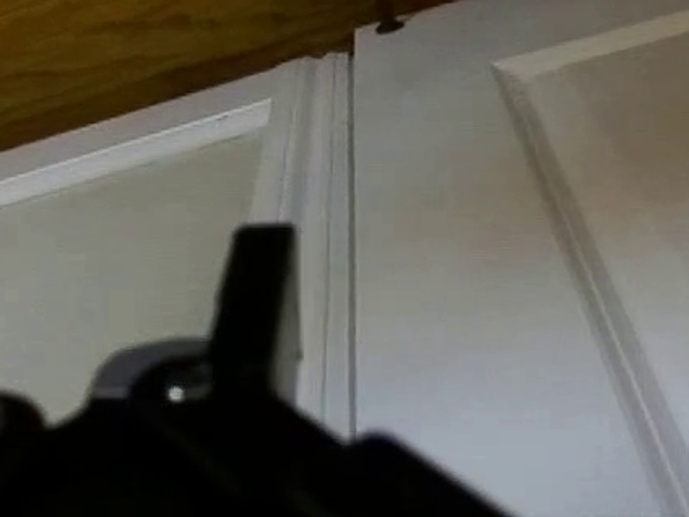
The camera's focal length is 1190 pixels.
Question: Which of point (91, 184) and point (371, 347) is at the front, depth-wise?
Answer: Point (371, 347)

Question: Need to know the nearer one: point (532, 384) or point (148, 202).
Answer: Point (532, 384)

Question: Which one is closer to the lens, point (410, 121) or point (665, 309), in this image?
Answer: Point (665, 309)

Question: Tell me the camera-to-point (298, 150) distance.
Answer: About 34 inches

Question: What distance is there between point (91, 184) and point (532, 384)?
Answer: About 22 inches

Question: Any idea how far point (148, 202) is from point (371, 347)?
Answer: About 14 inches

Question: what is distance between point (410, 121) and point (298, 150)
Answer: About 3 inches

